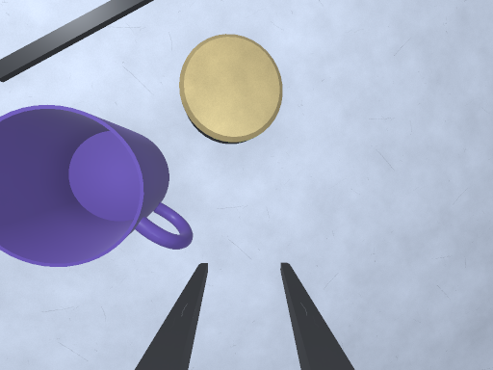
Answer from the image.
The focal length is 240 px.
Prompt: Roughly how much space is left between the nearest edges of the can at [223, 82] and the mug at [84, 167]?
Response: 38 mm

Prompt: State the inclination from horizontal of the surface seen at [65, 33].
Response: 0°

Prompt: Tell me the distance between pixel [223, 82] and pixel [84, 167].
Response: 140 mm

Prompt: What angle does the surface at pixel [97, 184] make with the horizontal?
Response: 0°

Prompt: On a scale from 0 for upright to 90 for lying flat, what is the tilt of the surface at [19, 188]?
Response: 0°

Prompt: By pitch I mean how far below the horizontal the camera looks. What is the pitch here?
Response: 79°

